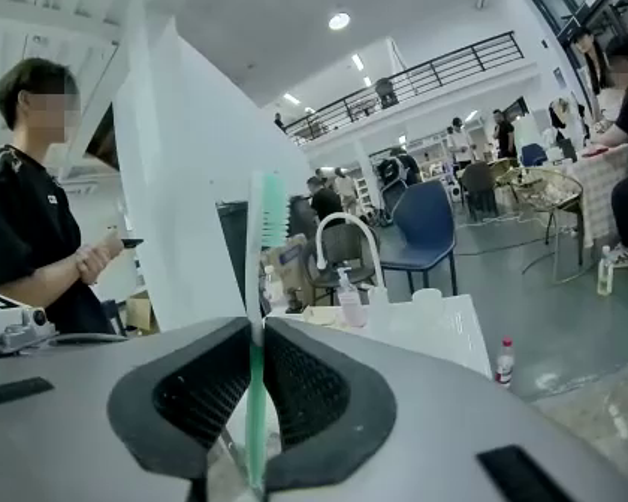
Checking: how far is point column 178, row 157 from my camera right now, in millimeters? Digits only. 833
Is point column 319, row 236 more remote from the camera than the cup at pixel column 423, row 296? Yes
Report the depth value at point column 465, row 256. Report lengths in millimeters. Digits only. 2229
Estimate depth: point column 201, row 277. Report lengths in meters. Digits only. 0.917
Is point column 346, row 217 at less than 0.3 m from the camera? No
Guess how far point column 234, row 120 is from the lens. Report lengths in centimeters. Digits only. 251.4
